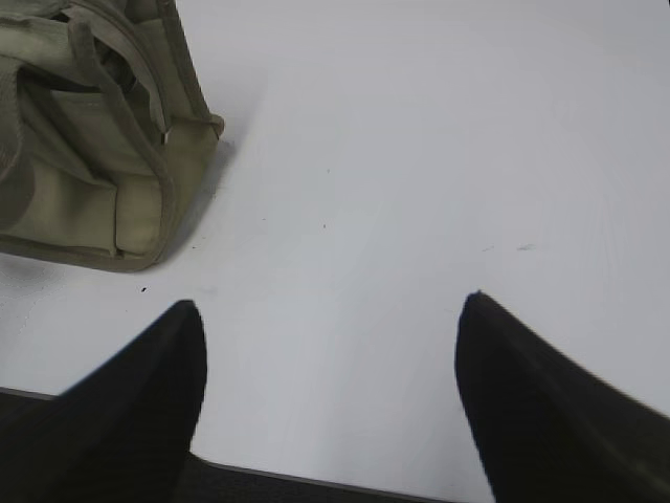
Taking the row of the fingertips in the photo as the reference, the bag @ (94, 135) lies above it.
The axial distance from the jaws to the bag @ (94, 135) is 21.8cm.
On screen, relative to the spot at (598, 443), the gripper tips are higher.
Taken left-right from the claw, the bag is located 14.2cm to the left.
